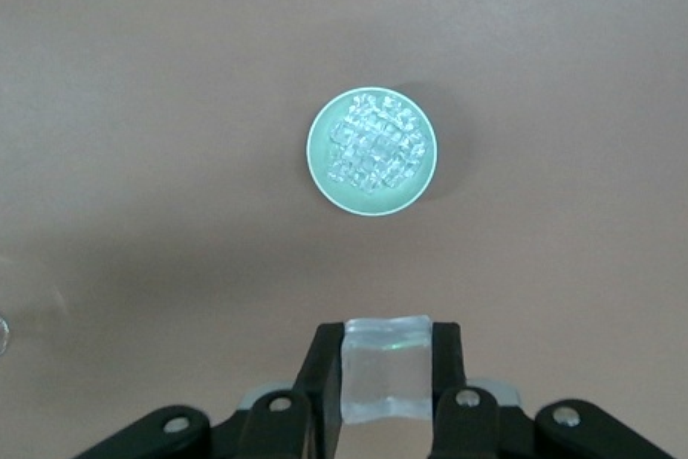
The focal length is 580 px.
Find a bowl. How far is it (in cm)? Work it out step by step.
Position in the image: (315, 143)
Opposite edges: (306, 152), (437, 152)
Apparent size = 437 - 306 = 131 px
Real size ≈ 13.7 cm
Depth = focal length × real size / apparent size = 580 × 13.7 / 131 = 60.7 cm
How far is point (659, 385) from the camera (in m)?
0.68
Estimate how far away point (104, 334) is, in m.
0.68
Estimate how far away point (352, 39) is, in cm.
63.0
